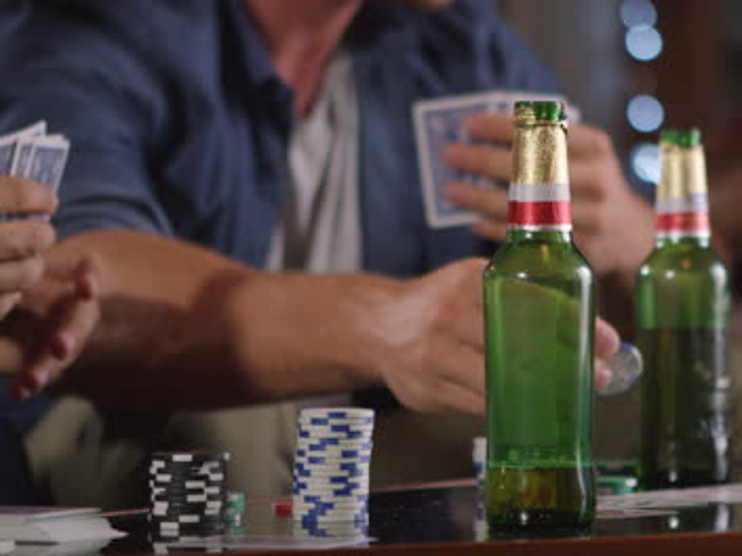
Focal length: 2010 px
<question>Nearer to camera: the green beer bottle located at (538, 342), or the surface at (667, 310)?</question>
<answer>green beer bottle located at (538, 342)</answer>
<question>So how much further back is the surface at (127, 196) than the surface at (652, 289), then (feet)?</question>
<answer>0.8</answer>
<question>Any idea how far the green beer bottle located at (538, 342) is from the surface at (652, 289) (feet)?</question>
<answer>1.0</answer>
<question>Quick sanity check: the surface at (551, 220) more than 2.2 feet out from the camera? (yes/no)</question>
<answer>Yes</answer>
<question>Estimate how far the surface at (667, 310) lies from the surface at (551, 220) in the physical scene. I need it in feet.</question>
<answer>1.0</answer>
